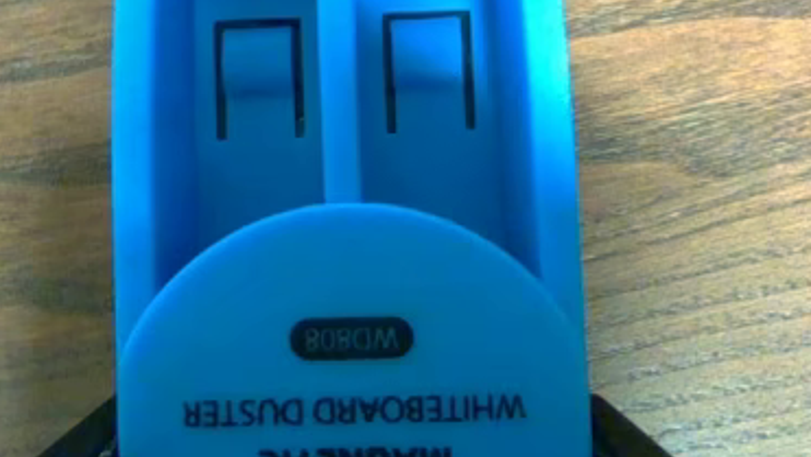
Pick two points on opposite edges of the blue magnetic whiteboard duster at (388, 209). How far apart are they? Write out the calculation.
Physical size: about 5.3 cm
Endpoints: (116, 218), (577, 204)
Size in pixels = sqrt((577 - 116)^2 + (218 - 204)^2) = 461 px
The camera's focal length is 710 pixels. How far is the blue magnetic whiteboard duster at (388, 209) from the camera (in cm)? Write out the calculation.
Distance from the camera = focal length * physical size / size in pixels = 710 * 5.3 / 461 = 8.2 cm
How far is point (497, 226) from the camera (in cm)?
8.8
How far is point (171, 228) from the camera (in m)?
0.085
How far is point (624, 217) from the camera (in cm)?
10.2
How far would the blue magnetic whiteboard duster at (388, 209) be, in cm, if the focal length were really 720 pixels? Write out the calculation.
Distance from the camera = focal length * physical size / size in pixels = 720 * 5.3 / 461 = 8.3 cm
